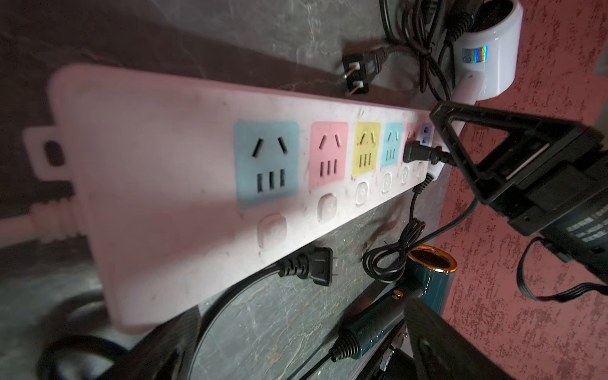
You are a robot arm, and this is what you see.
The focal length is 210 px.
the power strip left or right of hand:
left
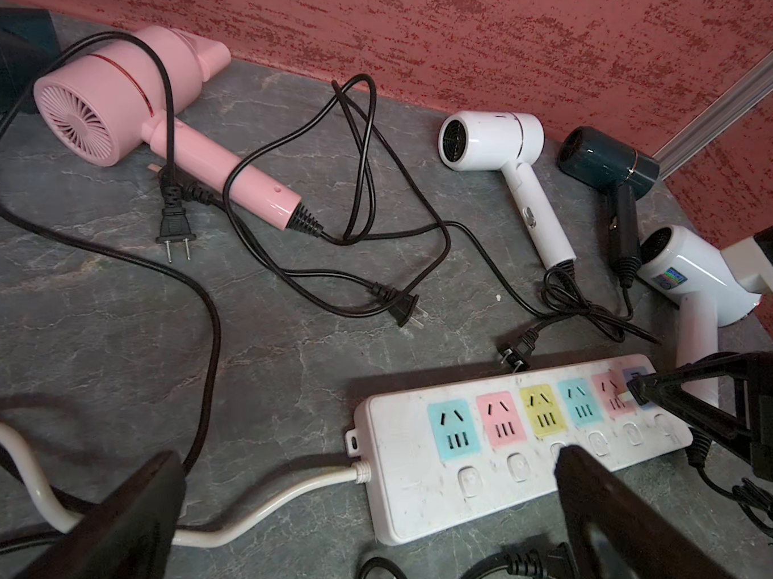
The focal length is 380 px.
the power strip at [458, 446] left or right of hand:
right
